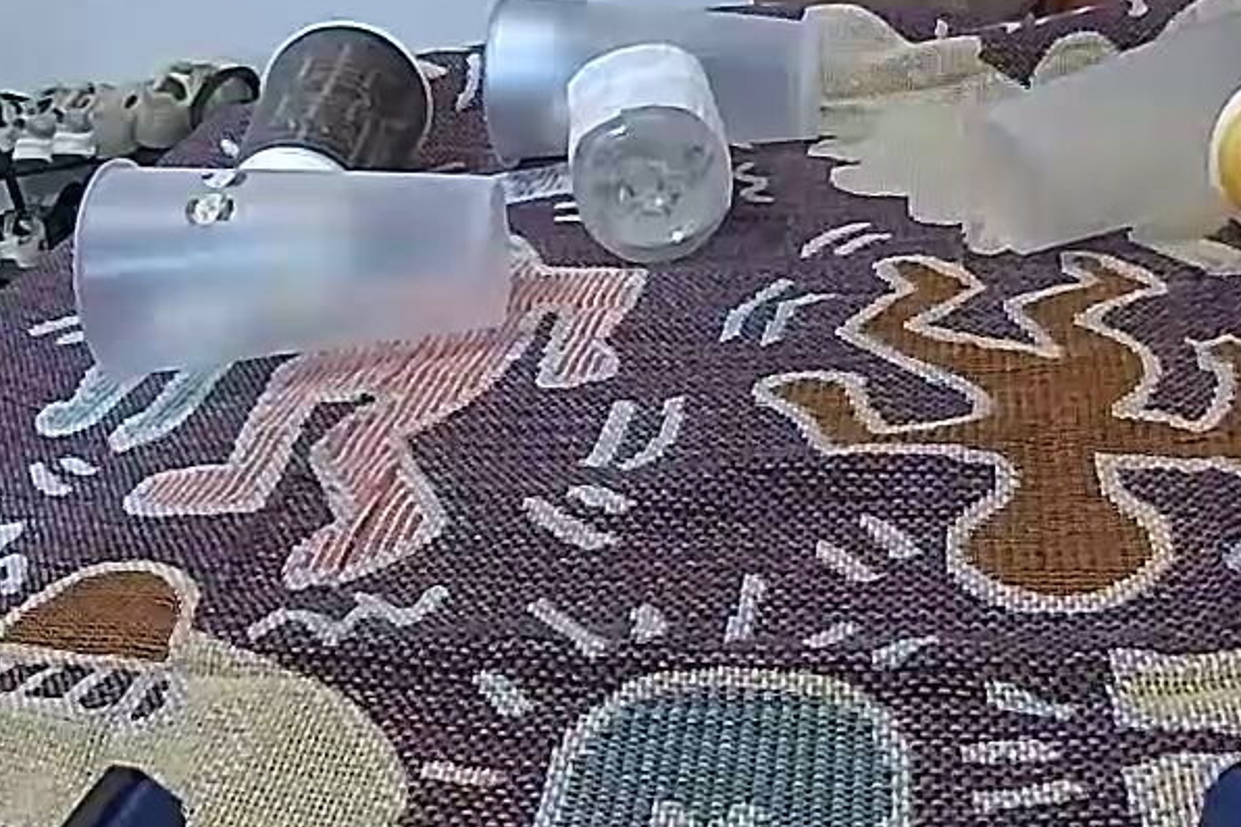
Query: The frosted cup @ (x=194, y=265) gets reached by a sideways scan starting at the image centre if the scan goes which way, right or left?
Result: left
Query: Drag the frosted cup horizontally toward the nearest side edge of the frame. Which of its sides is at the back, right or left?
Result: right
